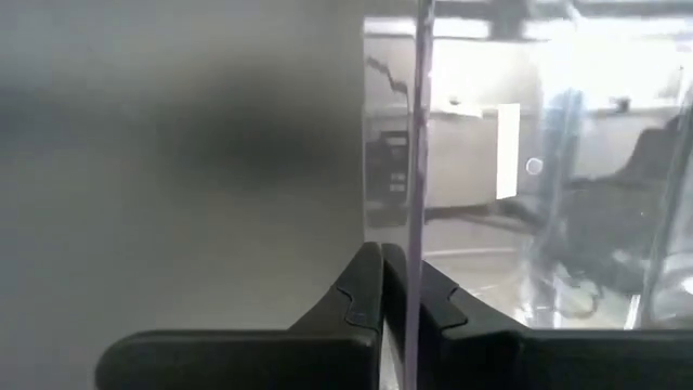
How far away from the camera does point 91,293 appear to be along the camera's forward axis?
0.178m

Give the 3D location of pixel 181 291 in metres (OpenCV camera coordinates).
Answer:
(-0.092, 0.051, 0.192)

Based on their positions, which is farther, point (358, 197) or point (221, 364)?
point (358, 197)

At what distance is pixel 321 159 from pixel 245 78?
0.055 m

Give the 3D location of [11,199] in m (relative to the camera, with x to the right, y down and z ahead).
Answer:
(-0.150, 0.001, 0.154)

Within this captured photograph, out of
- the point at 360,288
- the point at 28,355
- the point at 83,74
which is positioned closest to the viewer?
the point at 360,288

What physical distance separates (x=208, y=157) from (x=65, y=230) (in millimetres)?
74

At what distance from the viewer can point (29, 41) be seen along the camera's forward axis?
0.456 ft

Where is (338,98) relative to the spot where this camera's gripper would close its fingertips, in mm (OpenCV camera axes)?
(-16, -71, 72)

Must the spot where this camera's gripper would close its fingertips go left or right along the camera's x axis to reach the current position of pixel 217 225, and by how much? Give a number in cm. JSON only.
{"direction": "left", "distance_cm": 8.0}

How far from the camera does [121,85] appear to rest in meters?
0.153

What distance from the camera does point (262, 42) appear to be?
16.4 cm

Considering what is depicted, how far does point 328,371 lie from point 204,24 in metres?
0.165

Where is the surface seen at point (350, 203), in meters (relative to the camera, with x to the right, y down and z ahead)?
(0.000, 0.003, 0.203)

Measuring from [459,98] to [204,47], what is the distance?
0.124m

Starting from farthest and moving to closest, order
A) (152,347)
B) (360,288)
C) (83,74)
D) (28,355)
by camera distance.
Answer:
(28,355)
(83,74)
(360,288)
(152,347)

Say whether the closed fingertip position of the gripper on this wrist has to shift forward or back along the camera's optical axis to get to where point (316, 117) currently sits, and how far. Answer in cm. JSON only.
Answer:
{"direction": "forward", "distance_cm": 7.3}

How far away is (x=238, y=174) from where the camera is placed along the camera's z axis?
7.10 inches

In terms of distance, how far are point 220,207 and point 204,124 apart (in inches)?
1.70

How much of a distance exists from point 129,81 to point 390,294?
0.147 m

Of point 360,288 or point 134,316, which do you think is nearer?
point 360,288

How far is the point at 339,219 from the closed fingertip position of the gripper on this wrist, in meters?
0.097

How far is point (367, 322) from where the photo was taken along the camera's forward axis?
5.9cm

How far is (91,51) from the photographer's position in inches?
5.74

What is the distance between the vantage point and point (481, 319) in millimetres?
60

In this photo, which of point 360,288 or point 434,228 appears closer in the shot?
point 360,288

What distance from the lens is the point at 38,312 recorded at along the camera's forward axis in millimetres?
173
